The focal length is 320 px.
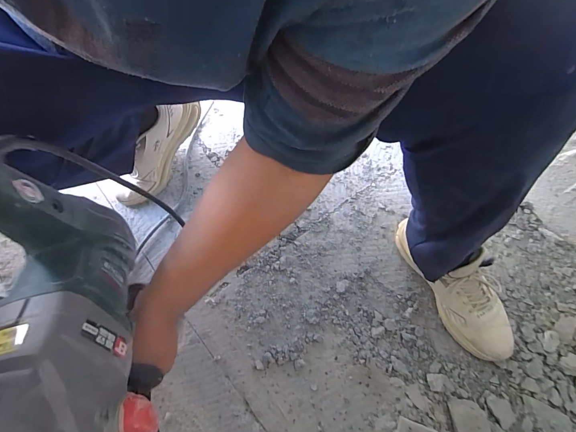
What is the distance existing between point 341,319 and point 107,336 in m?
0.42

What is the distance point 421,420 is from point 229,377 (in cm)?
32.2

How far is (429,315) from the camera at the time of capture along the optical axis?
1.940 feet

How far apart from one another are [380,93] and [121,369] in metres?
0.29

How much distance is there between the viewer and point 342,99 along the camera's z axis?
7.97 inches

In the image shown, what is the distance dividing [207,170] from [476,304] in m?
0.59

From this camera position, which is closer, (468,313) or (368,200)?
(468,313)

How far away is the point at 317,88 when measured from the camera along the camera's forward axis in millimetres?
200

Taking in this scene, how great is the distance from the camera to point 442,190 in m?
0.35

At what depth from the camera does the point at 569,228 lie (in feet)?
2.07

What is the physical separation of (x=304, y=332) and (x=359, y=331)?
0.10 m

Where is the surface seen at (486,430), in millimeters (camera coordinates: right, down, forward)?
(313, 339, 486)

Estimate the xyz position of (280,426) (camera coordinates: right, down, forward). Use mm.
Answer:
(-12, 348, 508)

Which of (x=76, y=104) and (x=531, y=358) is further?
(x=531, y=358)

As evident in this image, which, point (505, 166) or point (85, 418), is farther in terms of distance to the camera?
point (505, 166)

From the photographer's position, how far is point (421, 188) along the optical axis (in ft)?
1.23

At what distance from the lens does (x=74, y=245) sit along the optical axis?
0.29 meters

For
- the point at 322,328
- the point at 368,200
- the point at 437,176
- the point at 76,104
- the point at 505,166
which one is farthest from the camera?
the point at 368,200

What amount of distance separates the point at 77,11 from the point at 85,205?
18.4 centimetres

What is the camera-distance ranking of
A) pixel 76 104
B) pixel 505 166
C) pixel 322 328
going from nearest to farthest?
pixel 505 166, pixel 76 104, pixel 322 328

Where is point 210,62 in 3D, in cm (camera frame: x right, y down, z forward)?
(-5.0, -9.7, 20.6)

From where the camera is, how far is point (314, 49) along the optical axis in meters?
0.18

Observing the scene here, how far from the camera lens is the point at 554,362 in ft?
1.78
